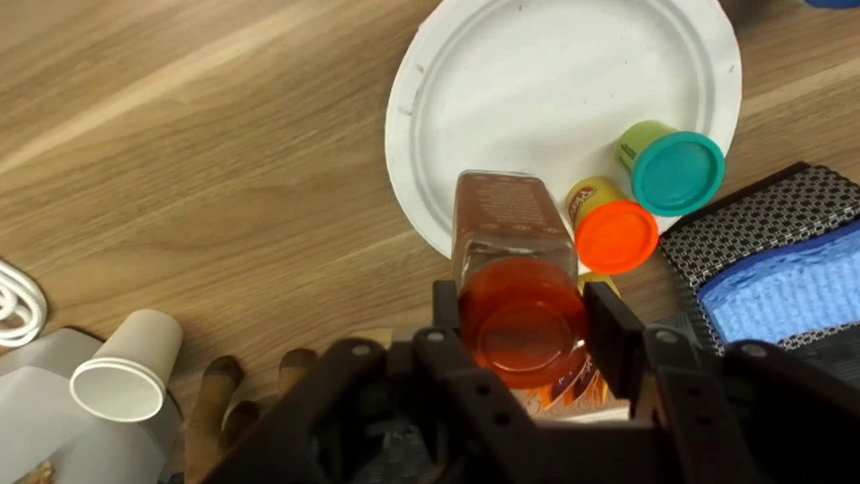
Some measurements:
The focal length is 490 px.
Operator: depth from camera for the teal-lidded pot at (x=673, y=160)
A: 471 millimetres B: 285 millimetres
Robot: B
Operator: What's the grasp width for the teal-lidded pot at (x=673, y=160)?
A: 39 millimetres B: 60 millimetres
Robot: B
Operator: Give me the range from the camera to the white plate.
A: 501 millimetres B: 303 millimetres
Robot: B
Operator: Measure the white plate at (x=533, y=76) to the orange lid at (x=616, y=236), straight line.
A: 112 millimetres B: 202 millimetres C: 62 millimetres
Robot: A
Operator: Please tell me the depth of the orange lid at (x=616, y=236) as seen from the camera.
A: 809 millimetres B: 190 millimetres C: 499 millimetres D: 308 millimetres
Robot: D
